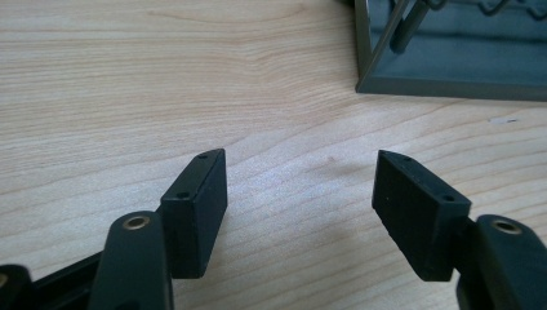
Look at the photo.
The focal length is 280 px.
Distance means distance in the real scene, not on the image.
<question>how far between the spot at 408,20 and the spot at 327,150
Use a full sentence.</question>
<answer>The actual distance between the spot at 408,20 and the spot at 327,150 is close to 0.08 m.</answer>
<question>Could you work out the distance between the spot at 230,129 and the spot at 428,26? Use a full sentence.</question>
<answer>A straight line from the spot at 230,129 to the spot at 428,26 would be 0.13 m long.</answer>
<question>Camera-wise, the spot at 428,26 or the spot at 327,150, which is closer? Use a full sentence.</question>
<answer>Of the spot at 327,150 and the spot at 428,26, the one nearer the lens is the spot at 327,150.</answer>
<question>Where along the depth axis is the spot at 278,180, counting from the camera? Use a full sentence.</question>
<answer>In camera coordinates, the spot at 278,180 has a depth of 0.13 m.</answer>
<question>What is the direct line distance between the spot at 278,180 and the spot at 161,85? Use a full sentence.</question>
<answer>The distance separating the spot at 278,180 and the spot at 161,85 is roughly 0.08 m.</answer>
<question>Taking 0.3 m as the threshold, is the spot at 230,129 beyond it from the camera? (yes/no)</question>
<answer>No.</answer>
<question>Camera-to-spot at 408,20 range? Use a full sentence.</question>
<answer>The spot at 408,20 is at a depth of 0.14 m.</answer>
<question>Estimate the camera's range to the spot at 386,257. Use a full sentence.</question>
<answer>The camera sees the spot at 386,257 at a depth of 0.12 m.</answer>
